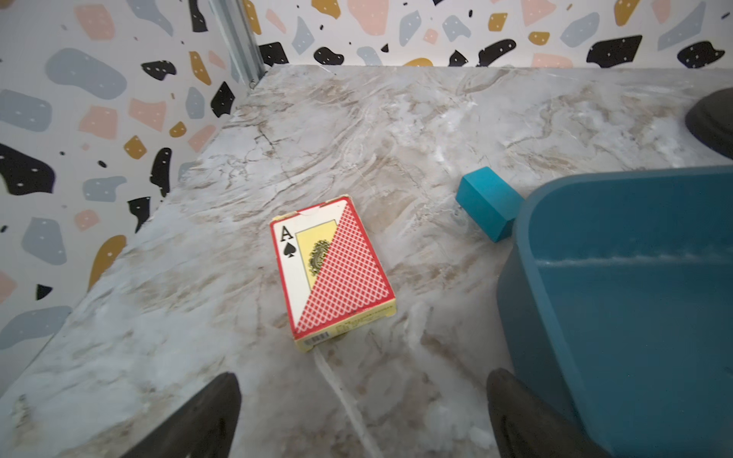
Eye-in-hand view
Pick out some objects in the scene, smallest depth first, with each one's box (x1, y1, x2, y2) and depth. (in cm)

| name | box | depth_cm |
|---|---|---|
| red playing card box | [270, 196, 396, 352] | 16.5 |
| teal rectangular block | [456, 167, 524, 242] | 18.9 |

